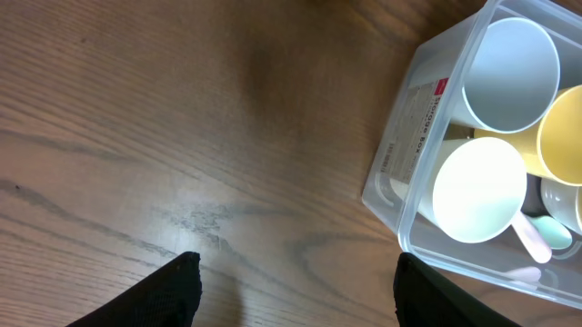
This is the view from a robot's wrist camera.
Prompt: camera to point (x=46, y=43) distance pls
Report lengths in mm.
Response: About 225 mm

Prompt: camera to point (x=516, y=149) distance pls
Report lengths in mm.
Response: About 226 mm

Prompt: camera to point (x=399, y=125) distance pls
Report lengths in mm.
Response: About 249 mm

Prompt: camera to point (x=194, y=25) distance pls
Report lengths in mm.
Response: About 241 mm

Prompt: camera to point (x=385, y=163) distance pls
Report lengths in mm.
Response: About 255 mm

Prompt: camera to point (x=27, y=73) distance pls
Report lengths in mm.
Response: About 226 mm

Prompt: Camera-to-point (x=79, y=143) range in mm?
Response: About 239 mm

Prompt: Estimate the true distance between point (x=385, y=163) and point (x=516, y=149). Report lengths in mm.
Response: About 98 mm

